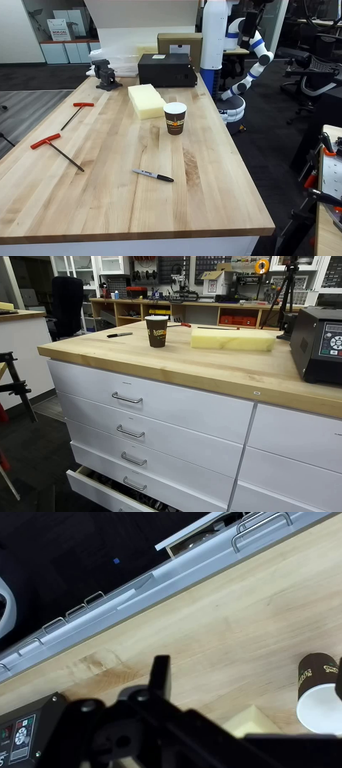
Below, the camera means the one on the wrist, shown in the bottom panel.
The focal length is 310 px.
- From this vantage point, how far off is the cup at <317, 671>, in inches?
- 17.0 inches
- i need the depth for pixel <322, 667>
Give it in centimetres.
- 43.9 centimetres
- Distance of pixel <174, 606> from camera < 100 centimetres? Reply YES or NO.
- YES
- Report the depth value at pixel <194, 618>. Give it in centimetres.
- 51.4 centimetres
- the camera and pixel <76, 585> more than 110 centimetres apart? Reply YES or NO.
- YES
